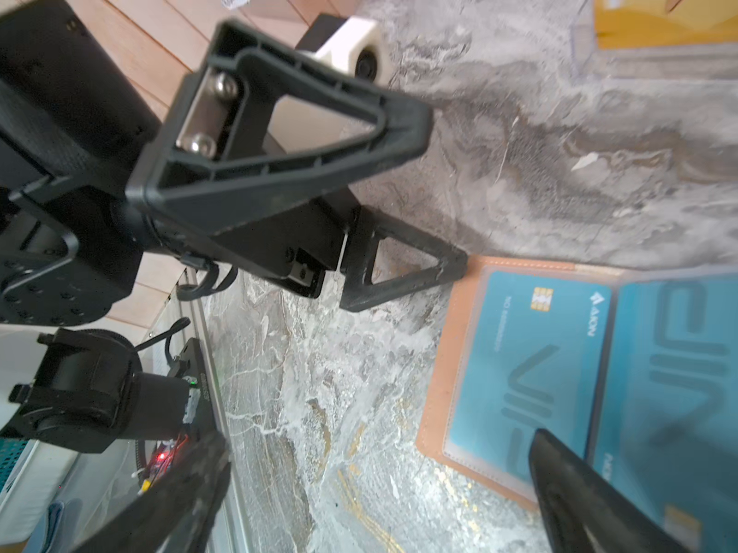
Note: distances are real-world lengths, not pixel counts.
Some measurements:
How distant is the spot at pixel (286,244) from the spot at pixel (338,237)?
Approximately 2.2 inches
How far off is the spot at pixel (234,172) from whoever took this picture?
Approximately 3.6 inches
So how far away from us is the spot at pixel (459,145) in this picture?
Approximately 9.5 inches
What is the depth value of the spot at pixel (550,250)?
Approximately 6.6 inches
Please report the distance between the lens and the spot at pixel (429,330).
Approximately 7.9 inches
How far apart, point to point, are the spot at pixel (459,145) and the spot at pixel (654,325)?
Approximately 6.9 inches
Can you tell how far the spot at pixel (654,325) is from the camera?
Approximately 4.5 inches
